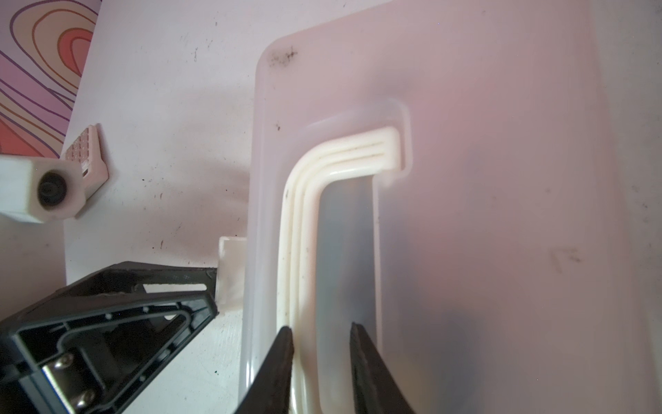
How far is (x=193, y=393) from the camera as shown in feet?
0.866

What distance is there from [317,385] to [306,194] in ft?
0.241

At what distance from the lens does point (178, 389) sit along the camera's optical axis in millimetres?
273

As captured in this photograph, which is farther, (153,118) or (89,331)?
(153,118)

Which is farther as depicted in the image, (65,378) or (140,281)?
(140,281)

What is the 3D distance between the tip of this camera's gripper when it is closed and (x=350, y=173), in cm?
6.6

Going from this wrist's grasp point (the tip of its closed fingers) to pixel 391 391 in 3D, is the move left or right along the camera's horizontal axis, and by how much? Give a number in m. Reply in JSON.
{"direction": "right", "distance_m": 0.020}

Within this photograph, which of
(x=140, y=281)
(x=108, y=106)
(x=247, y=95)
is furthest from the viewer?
(x=108, y=106)

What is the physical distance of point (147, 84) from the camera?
37.7 cm

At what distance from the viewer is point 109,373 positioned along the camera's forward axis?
0.122 meters

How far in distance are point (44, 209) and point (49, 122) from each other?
0.550 meters

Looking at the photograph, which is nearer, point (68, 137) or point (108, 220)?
point (108, 220)

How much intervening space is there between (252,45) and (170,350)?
32.6cm

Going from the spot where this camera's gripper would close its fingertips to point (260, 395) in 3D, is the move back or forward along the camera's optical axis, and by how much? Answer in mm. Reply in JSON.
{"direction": "back", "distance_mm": 33}

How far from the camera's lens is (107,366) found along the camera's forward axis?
0.122m

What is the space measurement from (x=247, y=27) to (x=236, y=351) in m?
0.381

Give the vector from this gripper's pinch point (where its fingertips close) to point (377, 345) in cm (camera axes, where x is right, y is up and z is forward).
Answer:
(3.8, -3.0, 5.0)

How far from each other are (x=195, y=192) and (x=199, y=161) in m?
0.039

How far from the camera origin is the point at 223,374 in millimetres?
254

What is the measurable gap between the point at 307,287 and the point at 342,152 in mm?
57

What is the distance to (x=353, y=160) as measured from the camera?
100mm

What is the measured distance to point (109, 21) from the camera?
452 millimetres

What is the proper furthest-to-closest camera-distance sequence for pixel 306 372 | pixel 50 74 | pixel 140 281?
1. pixel 50 74
2. pixel 140 281
3. pixel 306 372

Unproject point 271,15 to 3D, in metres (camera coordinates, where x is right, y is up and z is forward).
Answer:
(-0.061, 0.234, 0.302)

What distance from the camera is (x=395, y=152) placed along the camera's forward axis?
0.095m

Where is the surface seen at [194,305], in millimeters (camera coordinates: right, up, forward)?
(-71, -53, 133)

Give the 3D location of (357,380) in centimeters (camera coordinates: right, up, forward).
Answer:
(1.4, -5.6, 8.0)
